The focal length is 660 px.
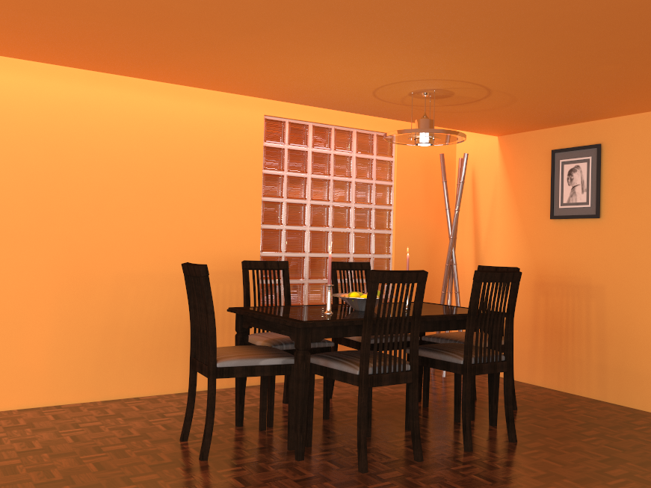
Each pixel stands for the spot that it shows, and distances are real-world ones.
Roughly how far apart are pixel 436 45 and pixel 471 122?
1.68 meters

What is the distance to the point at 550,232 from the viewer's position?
436cm

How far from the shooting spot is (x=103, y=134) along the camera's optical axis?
145 inches

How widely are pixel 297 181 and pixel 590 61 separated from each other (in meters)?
2.06

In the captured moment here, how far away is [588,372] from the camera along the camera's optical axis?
13.4 ft

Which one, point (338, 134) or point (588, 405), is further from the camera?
point (338, 134)

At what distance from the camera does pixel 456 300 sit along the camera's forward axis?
15.5 feet

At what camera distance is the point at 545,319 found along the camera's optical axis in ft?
14.4

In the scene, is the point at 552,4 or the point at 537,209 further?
the point at 537,209

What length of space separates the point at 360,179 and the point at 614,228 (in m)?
1.67

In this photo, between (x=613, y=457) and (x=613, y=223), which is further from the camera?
(x=613, y=223)

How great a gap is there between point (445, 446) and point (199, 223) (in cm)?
193

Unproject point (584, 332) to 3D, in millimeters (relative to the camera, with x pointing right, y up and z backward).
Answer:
(1611, -549, -4132)

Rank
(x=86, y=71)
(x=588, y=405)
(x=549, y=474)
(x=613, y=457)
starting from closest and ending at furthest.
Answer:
(x=549, y=474), (x=613, y=457), (x=86, y=71), (x=588, y=405)

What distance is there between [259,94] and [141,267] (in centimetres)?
119

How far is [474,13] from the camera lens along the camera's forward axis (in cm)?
229

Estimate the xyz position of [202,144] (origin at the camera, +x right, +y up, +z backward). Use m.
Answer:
(-0.74, 0.60, -3.99)

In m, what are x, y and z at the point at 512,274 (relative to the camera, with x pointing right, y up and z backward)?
(0.85, -0.14, -3.03)

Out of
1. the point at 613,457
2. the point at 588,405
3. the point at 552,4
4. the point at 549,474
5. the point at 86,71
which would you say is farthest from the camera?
the point at 588,405

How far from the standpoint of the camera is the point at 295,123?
4.35m

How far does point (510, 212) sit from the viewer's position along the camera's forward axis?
4644 mm

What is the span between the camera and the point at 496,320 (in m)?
3.36

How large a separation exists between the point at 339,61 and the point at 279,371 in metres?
1.39
